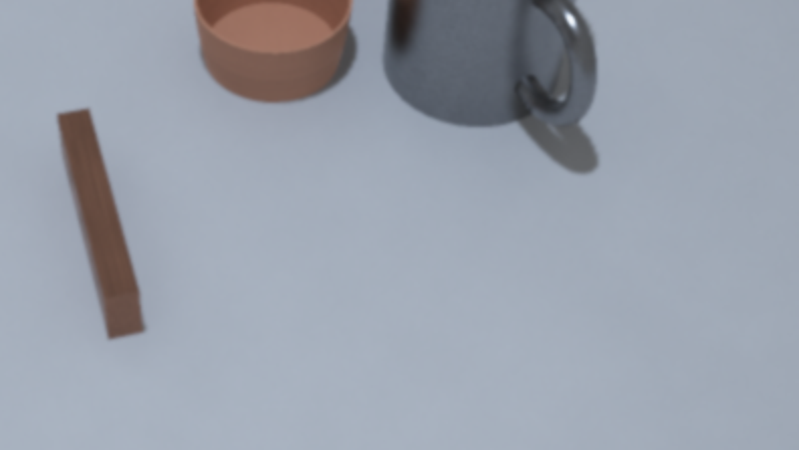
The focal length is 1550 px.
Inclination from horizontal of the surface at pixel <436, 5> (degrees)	90
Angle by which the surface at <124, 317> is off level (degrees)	90
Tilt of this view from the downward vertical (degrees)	40
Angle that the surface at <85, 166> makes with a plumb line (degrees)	90
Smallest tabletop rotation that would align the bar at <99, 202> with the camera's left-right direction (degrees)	72
